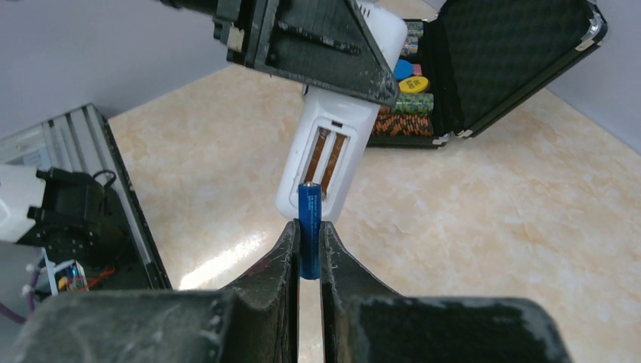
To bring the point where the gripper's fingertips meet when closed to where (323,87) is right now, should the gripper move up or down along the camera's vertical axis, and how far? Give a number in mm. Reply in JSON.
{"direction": "up", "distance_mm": 72}

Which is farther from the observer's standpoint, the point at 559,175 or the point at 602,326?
the point at 559,175

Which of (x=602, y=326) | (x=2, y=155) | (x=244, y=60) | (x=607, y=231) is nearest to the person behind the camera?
(x=244, y=60)

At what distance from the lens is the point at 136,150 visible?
555 millimetres

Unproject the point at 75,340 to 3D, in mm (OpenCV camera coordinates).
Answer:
(-24, 15, 31)

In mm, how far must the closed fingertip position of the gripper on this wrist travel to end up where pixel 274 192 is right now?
361

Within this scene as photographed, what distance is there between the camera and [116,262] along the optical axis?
1.453ft

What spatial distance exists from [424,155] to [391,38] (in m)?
0.367

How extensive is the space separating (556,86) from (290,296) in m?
0.715

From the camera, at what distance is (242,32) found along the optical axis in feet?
0.491

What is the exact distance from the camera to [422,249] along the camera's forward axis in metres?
0.449

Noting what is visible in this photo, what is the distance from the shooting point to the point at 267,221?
1.574 ft

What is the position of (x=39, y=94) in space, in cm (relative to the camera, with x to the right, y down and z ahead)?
(-47.9, -15.3, 55.0)

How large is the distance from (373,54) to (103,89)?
2.018 feet

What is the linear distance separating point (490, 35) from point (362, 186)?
0.985 ft

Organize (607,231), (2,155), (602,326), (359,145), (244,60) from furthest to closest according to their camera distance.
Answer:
1. (2,155)
2. (607,231)
3. (602,326)
4. (359,145)
5. (244,60)

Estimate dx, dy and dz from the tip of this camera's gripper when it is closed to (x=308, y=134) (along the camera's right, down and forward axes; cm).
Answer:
(-0.4, -5.0, 4.9)

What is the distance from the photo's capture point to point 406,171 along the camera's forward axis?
513 mm

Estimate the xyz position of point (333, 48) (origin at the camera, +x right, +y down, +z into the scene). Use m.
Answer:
(0.007, -0.072, 0.174)

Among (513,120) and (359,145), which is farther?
(513,120)

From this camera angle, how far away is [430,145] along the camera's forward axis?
20.30 inches

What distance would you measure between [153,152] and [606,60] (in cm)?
74.8

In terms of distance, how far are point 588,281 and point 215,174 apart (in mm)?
546

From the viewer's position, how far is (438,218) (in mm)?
471

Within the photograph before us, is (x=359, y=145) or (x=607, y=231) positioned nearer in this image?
(x=359, y=145)

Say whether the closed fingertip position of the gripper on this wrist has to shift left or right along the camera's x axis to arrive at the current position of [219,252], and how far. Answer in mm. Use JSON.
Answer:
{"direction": "left", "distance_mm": 138}

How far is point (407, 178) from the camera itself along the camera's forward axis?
507 millimetres
